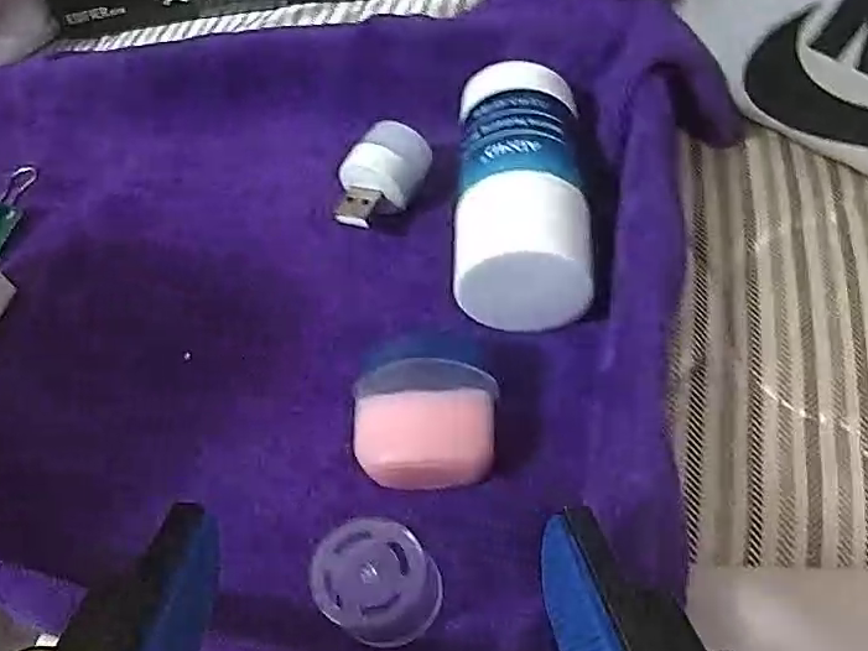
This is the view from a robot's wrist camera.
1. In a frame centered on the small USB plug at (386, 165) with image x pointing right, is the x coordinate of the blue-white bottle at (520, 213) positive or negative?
Positive
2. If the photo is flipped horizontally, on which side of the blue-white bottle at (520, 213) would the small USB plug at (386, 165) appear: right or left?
Right
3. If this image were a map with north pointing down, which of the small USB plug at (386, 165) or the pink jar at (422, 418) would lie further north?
The pink jar
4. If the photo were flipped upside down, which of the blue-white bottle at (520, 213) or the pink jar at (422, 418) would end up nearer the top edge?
The pink jar
